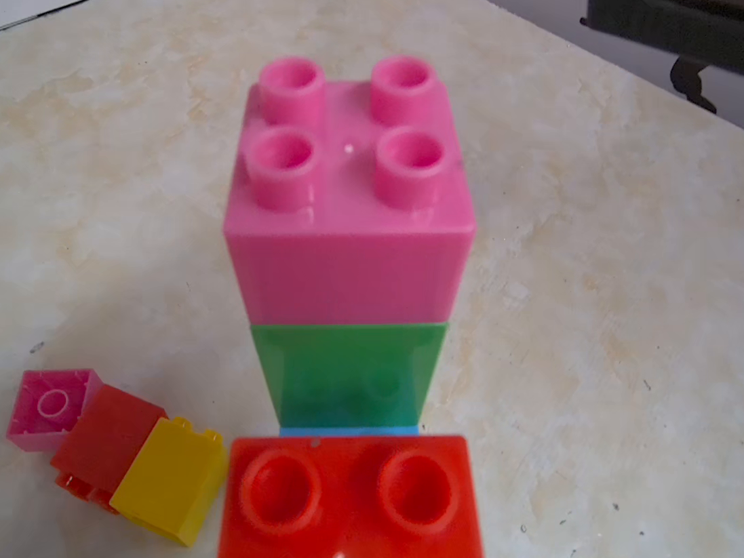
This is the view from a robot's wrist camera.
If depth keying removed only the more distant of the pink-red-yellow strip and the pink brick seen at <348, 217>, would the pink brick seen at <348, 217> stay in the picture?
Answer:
yes
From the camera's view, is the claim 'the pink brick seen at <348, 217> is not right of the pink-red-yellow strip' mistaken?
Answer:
yes
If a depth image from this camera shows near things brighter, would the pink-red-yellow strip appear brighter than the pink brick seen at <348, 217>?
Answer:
no
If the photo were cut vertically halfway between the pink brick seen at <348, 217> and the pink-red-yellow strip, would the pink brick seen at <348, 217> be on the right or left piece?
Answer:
right
